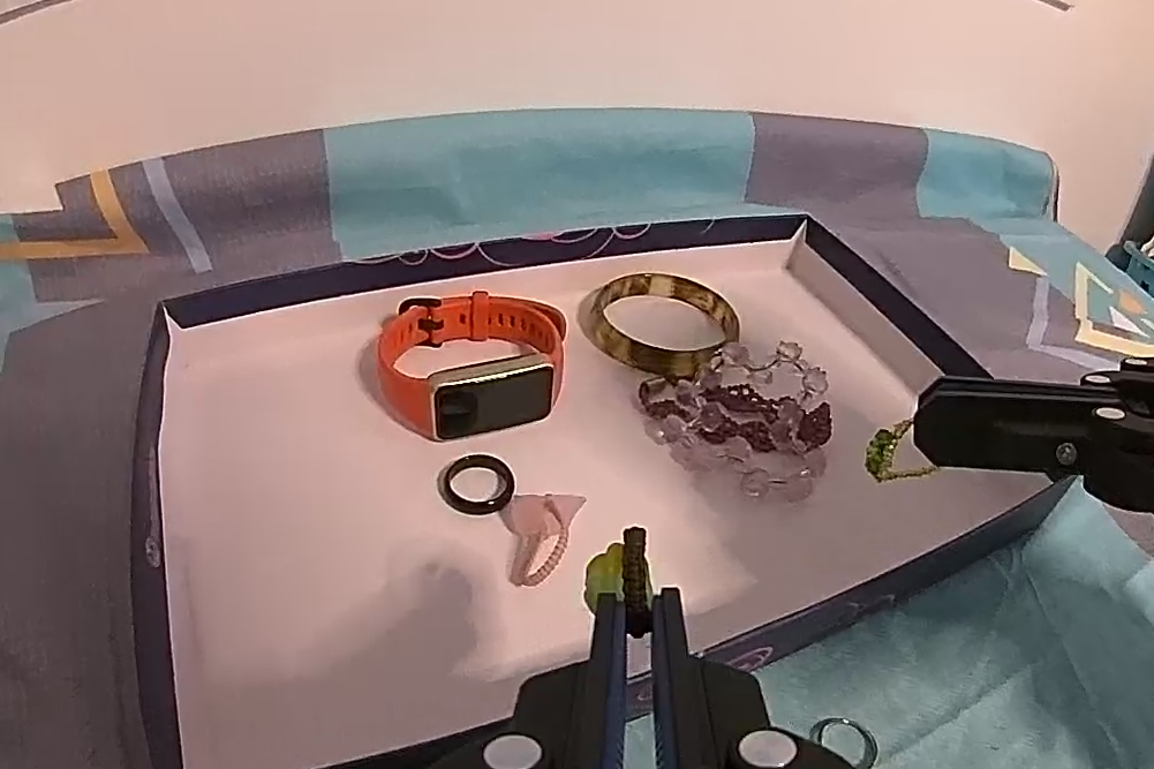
the orange watch seen at (493, 393) width (real):
6.2 centimetres
depth to the green charm seen at (877, 461):
17.9 centimetres
